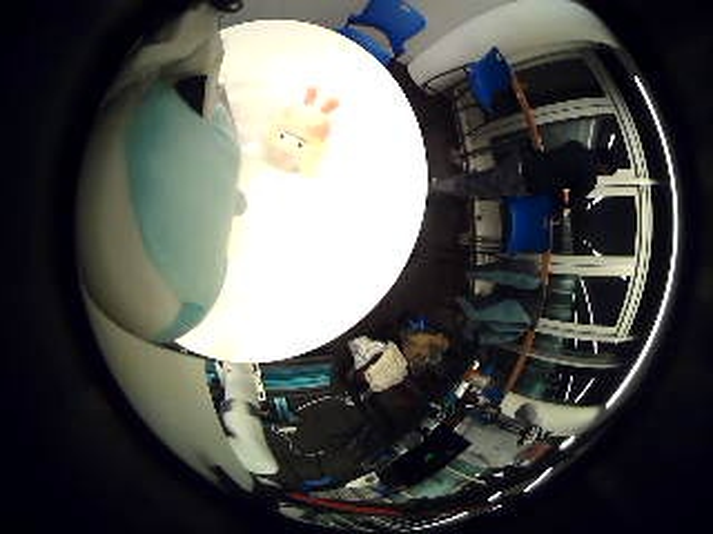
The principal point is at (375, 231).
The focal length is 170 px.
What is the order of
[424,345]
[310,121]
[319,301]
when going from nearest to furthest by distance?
[310,121]
[319,301]
[424,345]

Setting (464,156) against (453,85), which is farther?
(464,156)

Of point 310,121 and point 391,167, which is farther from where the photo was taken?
point 391,167

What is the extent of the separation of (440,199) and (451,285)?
3.548ft

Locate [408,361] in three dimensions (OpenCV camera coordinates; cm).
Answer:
(23.6, 101.6, 103.1)

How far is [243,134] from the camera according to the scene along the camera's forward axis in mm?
237

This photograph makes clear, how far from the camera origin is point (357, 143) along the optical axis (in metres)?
0.426

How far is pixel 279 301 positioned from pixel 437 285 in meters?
1.768

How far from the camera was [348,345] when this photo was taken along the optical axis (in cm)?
117.1

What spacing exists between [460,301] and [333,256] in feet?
4.156

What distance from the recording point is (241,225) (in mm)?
285

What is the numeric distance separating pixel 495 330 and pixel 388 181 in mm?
1493

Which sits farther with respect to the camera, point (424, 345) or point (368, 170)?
point (424, 345)

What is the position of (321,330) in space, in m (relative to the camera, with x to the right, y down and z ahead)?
(-0.143, 0.264, 0.372)

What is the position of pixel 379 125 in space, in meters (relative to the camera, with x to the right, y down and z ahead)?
(0.007, -0.316, 0.465)

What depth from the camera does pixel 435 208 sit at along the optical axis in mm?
1755

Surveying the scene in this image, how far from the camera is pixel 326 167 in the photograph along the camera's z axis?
38.4 centimetres

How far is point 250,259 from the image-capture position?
294mm

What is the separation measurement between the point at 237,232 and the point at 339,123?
1.201 feet

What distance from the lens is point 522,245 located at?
48.05 inches

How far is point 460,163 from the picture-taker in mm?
2082

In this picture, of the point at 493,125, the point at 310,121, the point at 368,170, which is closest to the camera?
the point at 310,121

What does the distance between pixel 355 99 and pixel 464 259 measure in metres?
2.176
